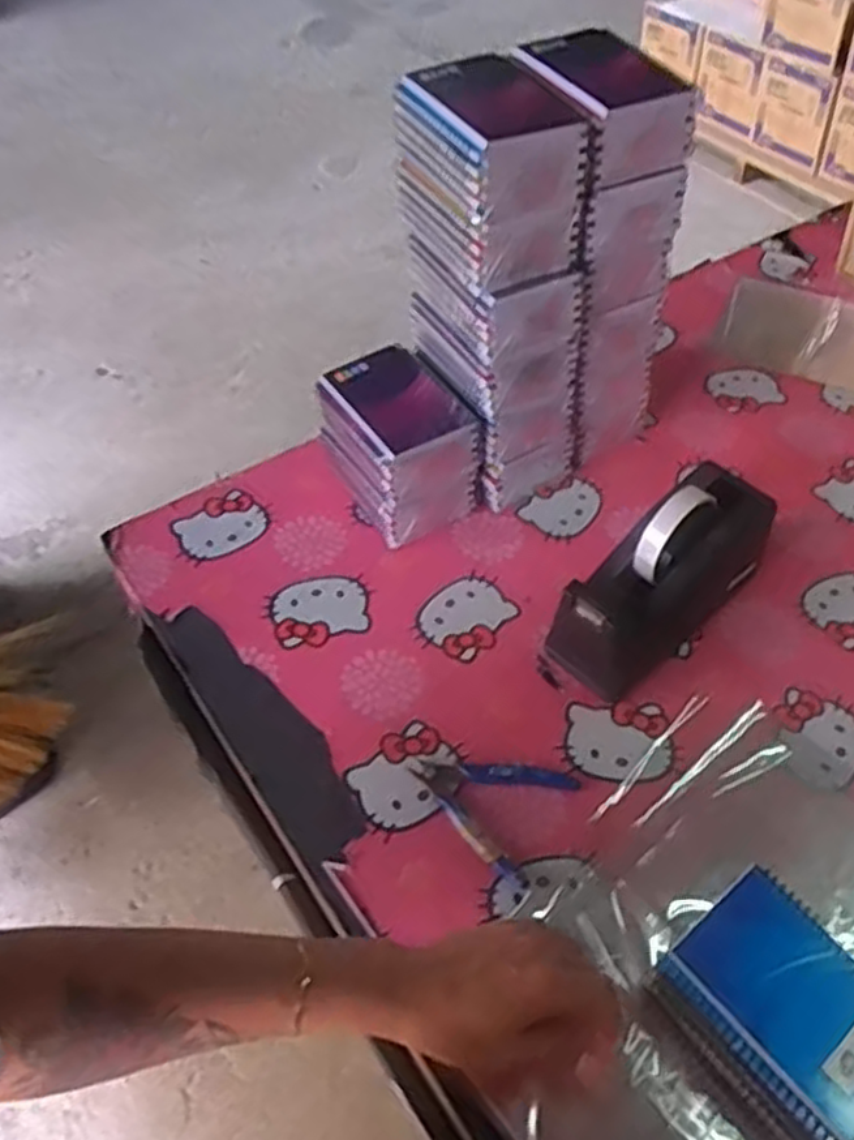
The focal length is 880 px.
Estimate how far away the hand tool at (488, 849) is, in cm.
62.9
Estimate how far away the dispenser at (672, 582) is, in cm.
71.4
